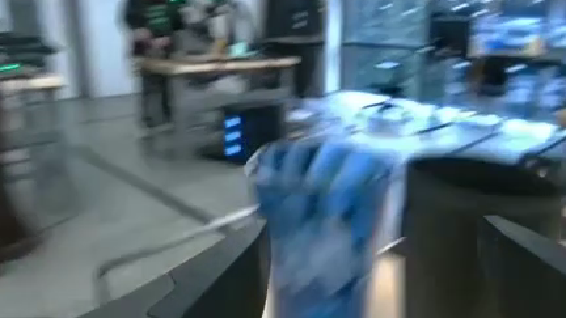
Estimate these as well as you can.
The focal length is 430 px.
- Range to point [522, 292]?
- 0.08 m.
- Tell me which of point [278, 16] and point [47, 203] is more distant from the lens.
- Point [278, 16].
- How far is point [147, 7] from where the picture was taken?
- 3.48 m.
- Compared with point [202, 8], is point [62, 302] closer to the camera? Write 1 for yes and 0 for no.
- 1
- distance from camera to point [115, 140]?
- 4.14 m.
